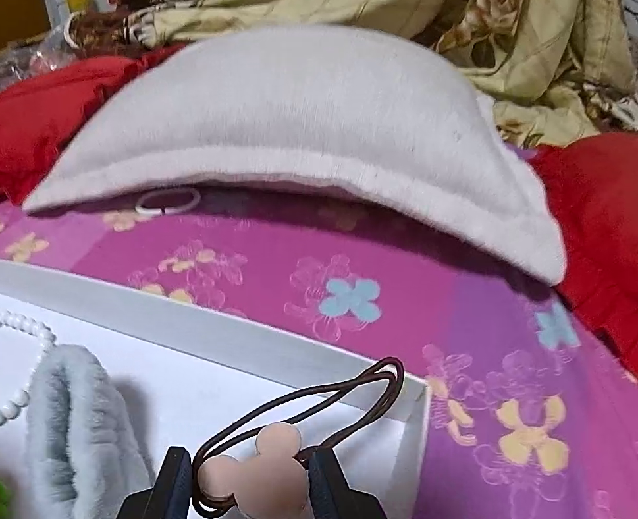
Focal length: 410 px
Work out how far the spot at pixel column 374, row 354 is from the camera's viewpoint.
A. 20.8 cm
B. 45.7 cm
A.
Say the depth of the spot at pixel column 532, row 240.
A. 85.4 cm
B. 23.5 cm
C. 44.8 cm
B.
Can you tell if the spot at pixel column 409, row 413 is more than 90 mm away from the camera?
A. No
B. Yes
B.
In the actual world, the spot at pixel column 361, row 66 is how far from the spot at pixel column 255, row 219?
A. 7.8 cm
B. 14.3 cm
B.
